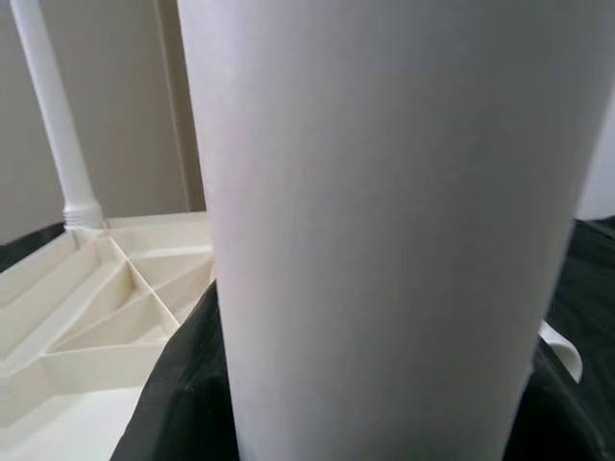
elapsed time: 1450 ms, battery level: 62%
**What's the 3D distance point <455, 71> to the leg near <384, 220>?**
0.018 meters

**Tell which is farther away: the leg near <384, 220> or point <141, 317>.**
point <141, 317>

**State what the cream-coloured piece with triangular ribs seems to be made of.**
molded plastic

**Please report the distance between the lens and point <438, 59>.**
0.041 meters

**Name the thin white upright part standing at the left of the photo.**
a white tubular leg

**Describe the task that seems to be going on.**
A small piece of furniture, such as a table or shelf, seems to be being assembled.

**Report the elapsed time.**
The elapsed time is 1450 ms.

